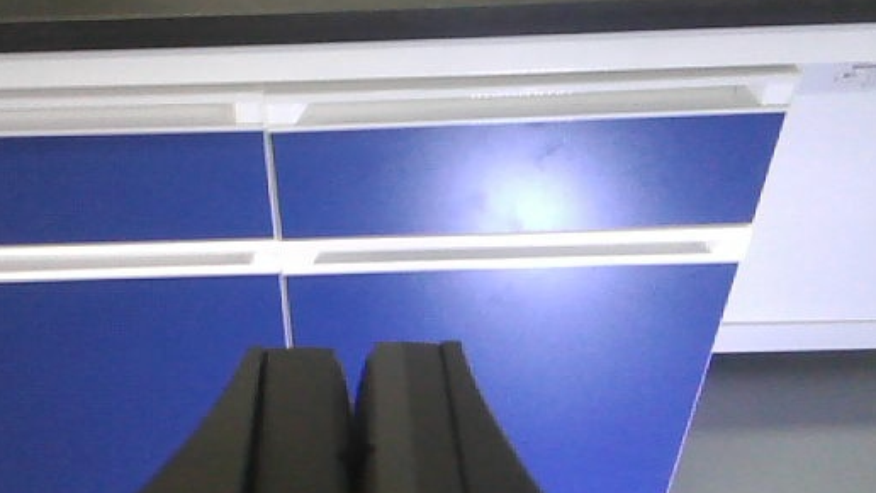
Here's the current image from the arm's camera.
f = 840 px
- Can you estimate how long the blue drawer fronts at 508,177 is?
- 14.4 in
